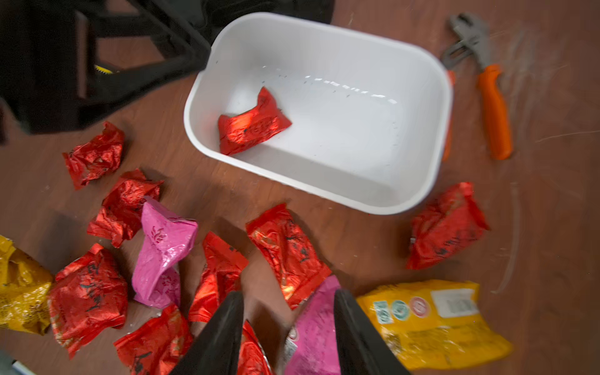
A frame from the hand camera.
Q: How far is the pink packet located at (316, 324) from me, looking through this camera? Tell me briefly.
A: 0.193 m from the camera.
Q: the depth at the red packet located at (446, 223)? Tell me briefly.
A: Depth: 0.206 m.
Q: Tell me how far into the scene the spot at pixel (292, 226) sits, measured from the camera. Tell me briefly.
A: 0.229 m, roughly.
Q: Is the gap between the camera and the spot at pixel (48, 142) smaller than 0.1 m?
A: no
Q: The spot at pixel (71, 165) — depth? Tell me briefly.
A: About 0.261 m from the camera.
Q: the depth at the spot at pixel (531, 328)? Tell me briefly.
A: Close to 0.202 m.
